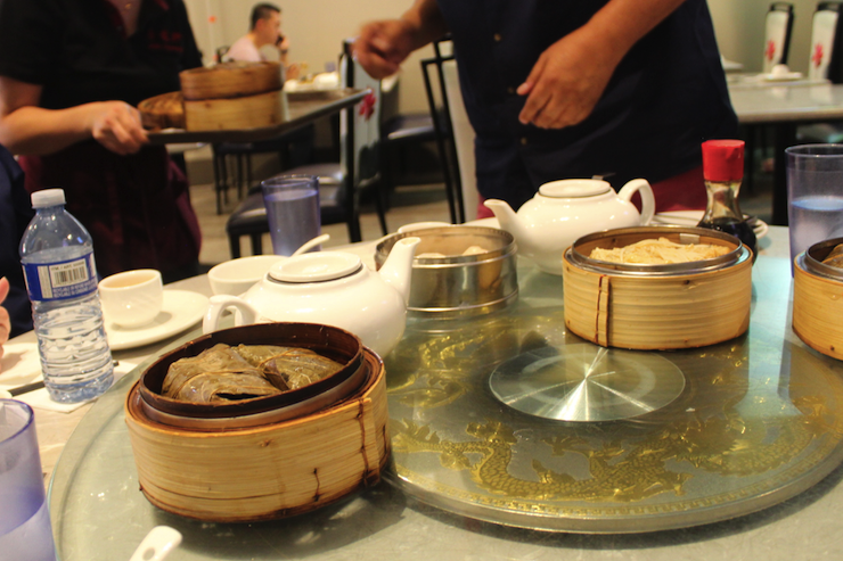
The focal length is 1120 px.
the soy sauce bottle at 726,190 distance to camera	1.158 metres.
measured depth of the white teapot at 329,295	0.955 metres.
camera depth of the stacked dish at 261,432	0.753 metres.
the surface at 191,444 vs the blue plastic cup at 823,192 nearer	The surface at 191,444.
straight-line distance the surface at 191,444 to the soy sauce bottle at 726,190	0.646 metres.
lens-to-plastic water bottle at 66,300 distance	1.029 metres.
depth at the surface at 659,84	1.537 metres.
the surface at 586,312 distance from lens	1.009 metres.
